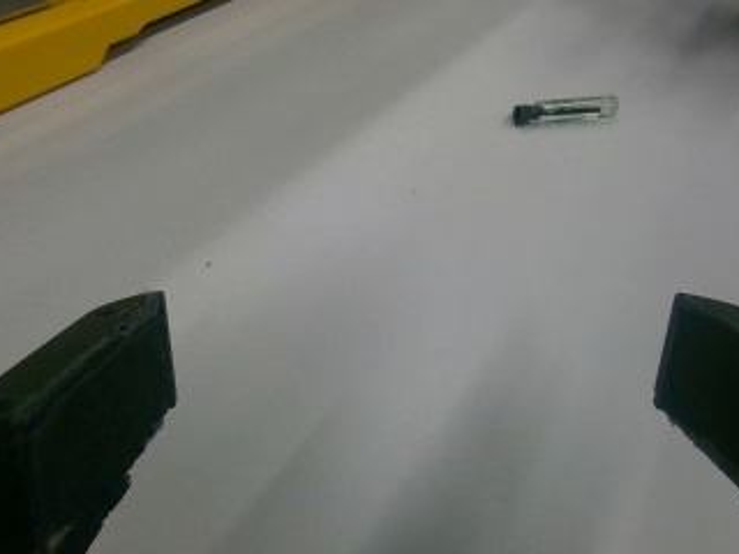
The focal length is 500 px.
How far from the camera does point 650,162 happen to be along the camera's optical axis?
22.3 centimetres

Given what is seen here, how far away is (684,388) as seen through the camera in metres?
0.08

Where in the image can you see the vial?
(566, 111)

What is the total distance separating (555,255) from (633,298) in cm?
3.1

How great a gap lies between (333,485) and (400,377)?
37 mm

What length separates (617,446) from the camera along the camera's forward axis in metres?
0.14

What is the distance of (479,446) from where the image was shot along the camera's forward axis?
0.14 meters

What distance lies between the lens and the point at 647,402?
0.499ft

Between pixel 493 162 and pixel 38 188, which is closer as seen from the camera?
pixel 38 188

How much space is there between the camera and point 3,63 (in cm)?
19.4

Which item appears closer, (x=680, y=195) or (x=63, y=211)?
(x=63, y=211)

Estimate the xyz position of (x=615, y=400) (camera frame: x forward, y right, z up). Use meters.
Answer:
(0.151, 0.075, -0.038)

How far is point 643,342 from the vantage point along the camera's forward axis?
165 mm

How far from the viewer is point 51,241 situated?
16.8cm

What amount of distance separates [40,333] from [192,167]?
81mm

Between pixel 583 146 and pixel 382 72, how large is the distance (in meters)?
0.10

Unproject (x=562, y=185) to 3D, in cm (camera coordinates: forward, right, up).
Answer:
(20.8, 8.0, 3.8)
